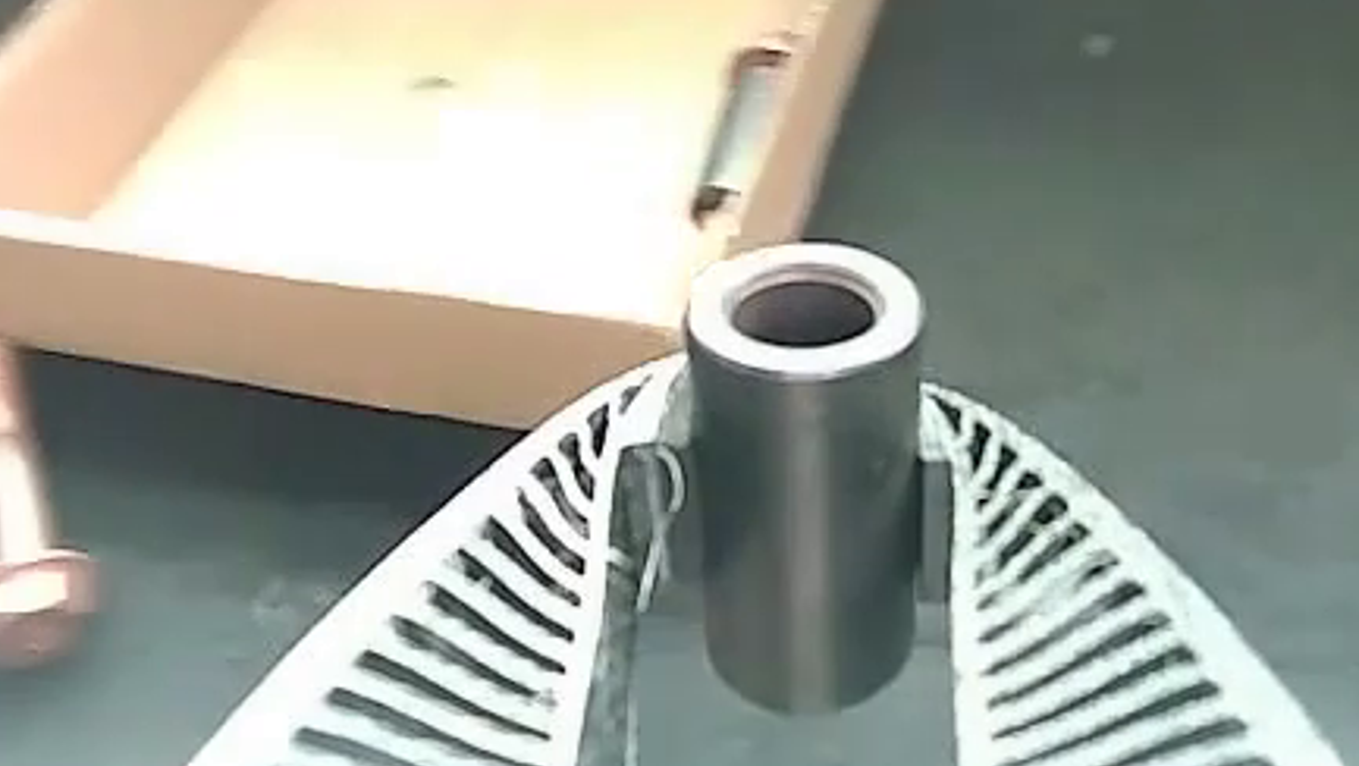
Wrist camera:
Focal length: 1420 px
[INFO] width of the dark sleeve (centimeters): 1.9
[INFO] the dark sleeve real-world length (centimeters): 4.1
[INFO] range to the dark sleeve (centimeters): 11.4
